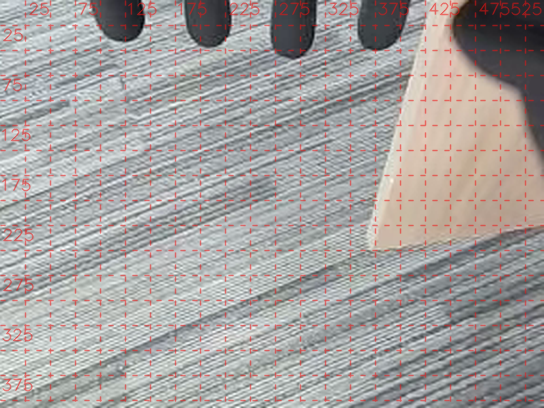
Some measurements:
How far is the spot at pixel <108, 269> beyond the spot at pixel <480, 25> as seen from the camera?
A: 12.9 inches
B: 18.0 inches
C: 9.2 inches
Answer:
B
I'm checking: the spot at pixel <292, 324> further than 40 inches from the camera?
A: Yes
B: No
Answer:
B
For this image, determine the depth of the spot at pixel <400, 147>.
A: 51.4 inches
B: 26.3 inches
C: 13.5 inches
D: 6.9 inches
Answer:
C
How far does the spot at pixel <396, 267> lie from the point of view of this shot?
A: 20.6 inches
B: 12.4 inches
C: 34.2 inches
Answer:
A
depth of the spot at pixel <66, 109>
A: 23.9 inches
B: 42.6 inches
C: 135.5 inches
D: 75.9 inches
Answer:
A
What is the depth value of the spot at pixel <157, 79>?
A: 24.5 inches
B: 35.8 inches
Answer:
A
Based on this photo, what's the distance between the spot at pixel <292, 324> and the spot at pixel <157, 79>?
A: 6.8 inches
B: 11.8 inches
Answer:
B
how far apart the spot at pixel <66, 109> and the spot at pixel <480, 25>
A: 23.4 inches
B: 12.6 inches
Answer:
A
